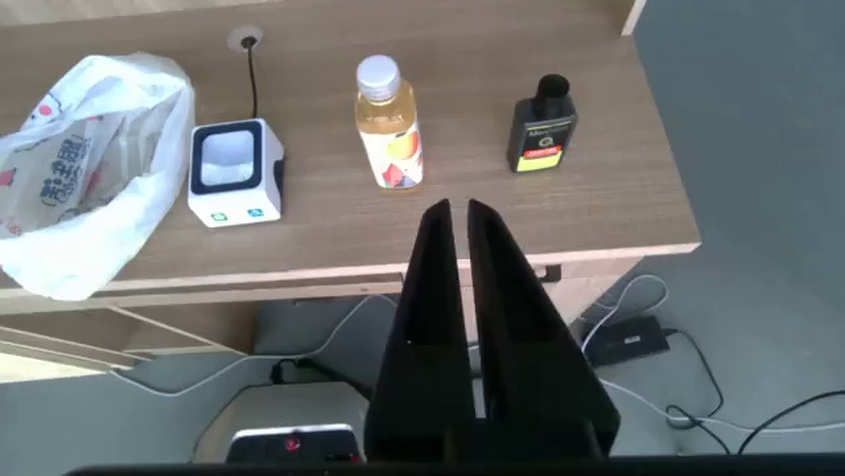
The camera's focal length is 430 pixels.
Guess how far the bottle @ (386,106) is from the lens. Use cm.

In this image, the depth of the bottle @ (386,106) is roughly 41cm.

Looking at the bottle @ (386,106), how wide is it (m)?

Side to side, the width of the bottle @ (386,106) is about 0.06m.

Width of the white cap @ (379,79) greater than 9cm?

No

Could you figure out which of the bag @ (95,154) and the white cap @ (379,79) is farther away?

Of the bag @ (95,154) and the white cap @ (379,79), the one sitting further away is the bag.

